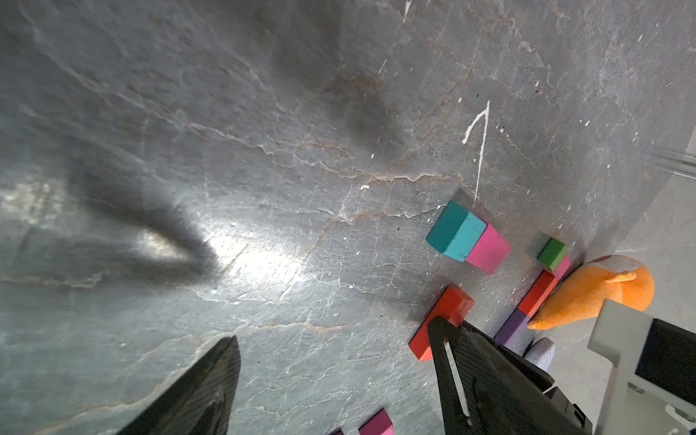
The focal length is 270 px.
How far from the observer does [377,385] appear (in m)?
0.237

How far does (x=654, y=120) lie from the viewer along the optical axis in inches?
12.96

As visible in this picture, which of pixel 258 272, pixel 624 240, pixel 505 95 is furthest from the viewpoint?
pixel 624 240

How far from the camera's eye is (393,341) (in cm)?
21.5

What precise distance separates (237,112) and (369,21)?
0.054 m

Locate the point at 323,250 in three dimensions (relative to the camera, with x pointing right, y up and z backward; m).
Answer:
(-0.012, -0.014, -0.130)

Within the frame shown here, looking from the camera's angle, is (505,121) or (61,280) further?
(505,121)

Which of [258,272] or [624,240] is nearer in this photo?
[258,272]

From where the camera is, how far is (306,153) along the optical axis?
10.2cm

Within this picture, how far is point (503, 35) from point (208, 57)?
0.134 m

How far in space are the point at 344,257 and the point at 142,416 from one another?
0.302 feet

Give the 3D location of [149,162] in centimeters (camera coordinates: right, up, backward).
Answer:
(-5.8, 1.5, -7.7)

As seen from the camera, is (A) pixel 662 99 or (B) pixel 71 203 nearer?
(B) pixel 71 203

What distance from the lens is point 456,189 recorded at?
0.166 meters

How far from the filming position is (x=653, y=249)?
2.039 ft

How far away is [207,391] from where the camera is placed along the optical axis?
78 millimetres

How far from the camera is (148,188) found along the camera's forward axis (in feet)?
0.264

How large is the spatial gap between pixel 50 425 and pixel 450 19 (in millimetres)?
208

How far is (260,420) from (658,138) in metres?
0.585

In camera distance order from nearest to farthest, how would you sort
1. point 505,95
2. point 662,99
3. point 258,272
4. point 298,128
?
point 298,128
point 258,272
point 505,95
point 662,99

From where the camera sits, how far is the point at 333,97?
9.7cm

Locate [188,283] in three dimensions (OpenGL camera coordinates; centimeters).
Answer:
(-5.9, -2.3, -10.2)

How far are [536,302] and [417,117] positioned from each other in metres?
0.350
